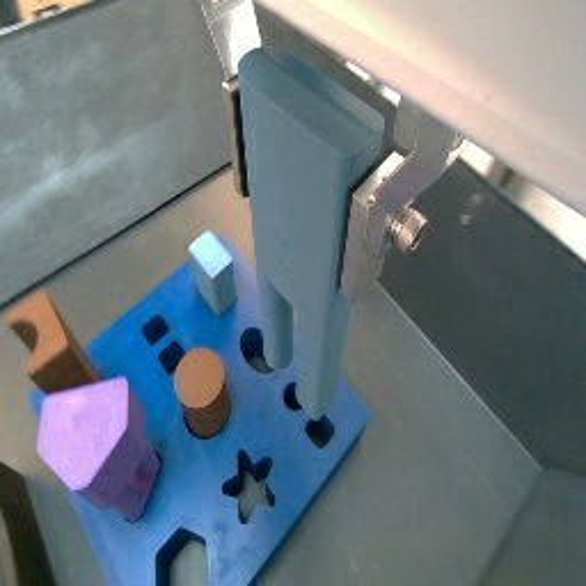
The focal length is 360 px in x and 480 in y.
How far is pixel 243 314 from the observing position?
0.38m

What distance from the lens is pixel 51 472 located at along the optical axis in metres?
0.35

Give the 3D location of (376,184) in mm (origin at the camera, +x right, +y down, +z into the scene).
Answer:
(27, -25, 109)

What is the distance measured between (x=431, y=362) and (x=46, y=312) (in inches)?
15.02

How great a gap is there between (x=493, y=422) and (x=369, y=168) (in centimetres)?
36.5

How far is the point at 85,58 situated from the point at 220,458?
0.42 m

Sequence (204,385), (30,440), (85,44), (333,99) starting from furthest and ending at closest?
1. (85,44)
2. (30,440)
3. (204,385)
4. (333,99)

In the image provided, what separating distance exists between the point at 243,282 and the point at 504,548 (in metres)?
0.32

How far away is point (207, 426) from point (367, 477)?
167mm

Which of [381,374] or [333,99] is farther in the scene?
[381,374]

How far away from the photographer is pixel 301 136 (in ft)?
0.37

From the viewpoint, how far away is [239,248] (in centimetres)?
48.2

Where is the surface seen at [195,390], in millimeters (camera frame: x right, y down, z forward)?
(-73, 59, 286)

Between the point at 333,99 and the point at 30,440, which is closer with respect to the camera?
the point at 333,99

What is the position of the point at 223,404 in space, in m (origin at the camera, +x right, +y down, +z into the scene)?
(-0.054, 0.071, 0.304)

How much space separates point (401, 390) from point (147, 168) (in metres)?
0.40

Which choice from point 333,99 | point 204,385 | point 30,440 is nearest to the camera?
point 333,99

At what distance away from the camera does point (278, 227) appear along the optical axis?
0.481 ft

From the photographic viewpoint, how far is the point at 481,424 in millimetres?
385

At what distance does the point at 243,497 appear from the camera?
0.34m

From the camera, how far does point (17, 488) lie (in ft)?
1.07

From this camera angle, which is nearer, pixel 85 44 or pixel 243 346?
pixel 243 346

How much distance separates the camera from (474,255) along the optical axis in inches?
14.01
